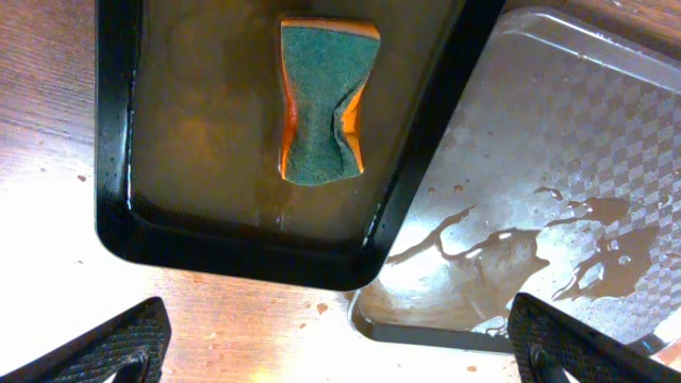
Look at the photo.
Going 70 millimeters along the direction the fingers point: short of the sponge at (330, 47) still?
yes
